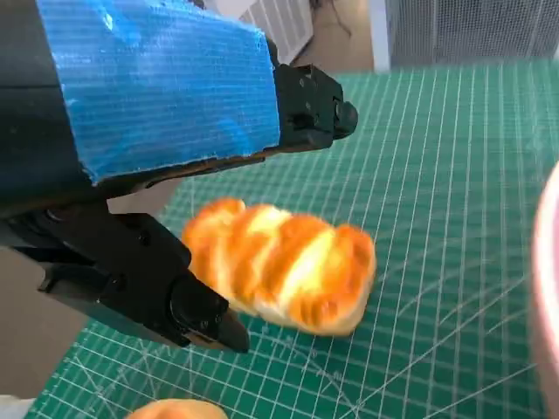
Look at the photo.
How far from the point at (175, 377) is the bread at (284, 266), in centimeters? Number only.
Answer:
9.3
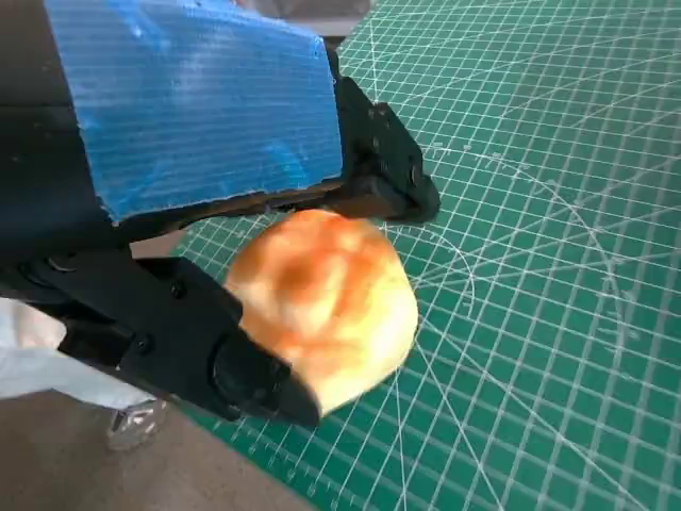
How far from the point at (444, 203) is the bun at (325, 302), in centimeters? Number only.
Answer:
9.3
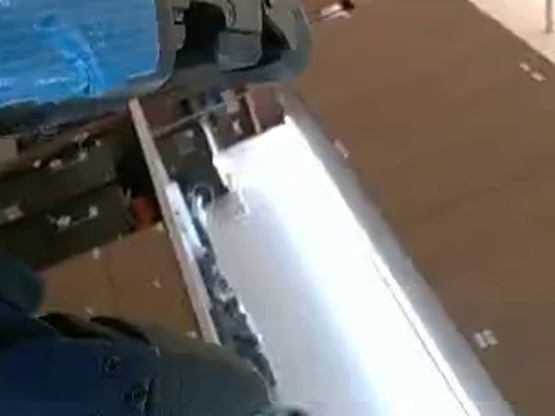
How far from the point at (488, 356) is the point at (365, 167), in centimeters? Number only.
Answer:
91.8
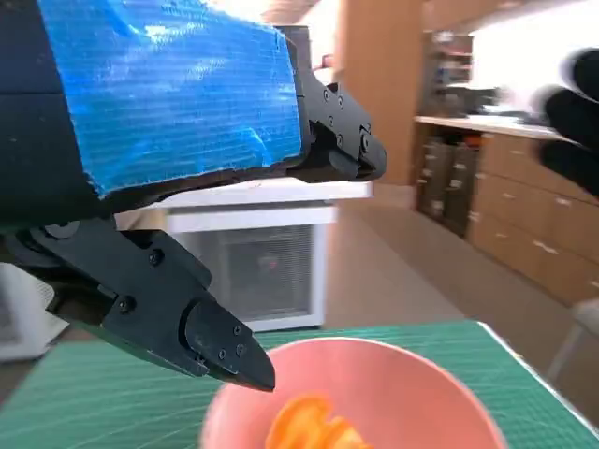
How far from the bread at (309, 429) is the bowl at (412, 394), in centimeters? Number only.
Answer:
9.9
